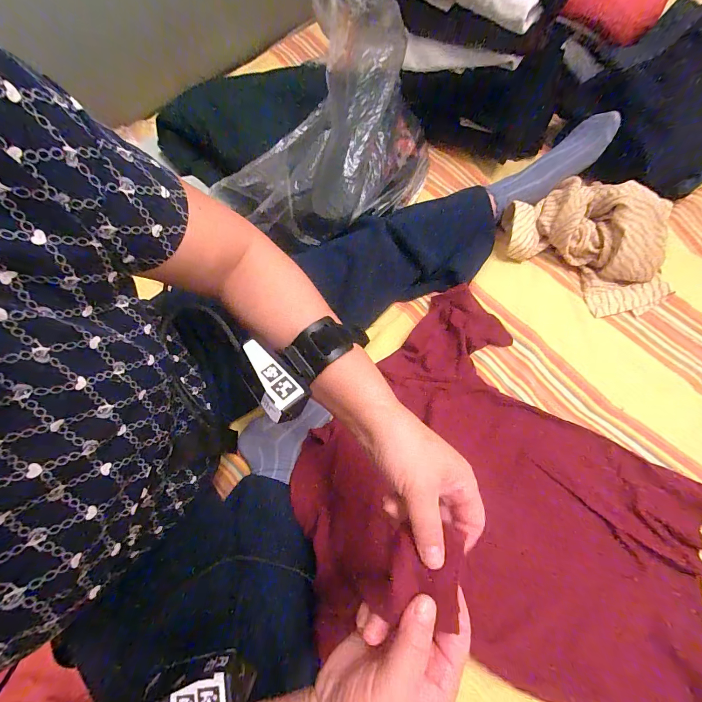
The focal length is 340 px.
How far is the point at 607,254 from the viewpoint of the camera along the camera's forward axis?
0.534m

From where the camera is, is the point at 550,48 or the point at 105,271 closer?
the point at 105,271

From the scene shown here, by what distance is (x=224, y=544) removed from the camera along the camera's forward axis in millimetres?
426

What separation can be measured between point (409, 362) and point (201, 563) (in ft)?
1.219

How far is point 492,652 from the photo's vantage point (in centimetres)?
36.9

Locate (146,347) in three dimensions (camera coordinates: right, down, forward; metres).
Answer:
(-0.149, -0.003, 0.248)

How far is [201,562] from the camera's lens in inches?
16.08

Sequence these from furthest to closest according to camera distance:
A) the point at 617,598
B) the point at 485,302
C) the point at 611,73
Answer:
the point at 611,73 > the point at 485,302 > the point at 617,598

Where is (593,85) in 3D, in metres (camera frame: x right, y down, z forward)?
(0.447, -0.490, 0.625)

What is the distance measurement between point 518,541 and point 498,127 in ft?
2.213

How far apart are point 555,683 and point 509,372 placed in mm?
355

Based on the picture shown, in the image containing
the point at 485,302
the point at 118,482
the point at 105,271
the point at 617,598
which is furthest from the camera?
the point at 485,302

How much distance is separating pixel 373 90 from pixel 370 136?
0.052m

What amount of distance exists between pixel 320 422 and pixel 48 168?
391 millimetres

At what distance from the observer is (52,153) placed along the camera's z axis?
16.8 cm

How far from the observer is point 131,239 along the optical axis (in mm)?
212

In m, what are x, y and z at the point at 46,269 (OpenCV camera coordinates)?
(-0.158, -0.043, 0.176)

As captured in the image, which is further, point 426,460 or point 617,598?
point 617,598

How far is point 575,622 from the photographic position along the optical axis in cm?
39.0

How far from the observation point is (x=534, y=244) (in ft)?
1.841

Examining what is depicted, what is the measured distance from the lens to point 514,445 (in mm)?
470

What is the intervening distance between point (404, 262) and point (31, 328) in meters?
0.438

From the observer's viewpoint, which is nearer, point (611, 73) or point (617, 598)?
point (617, 598)
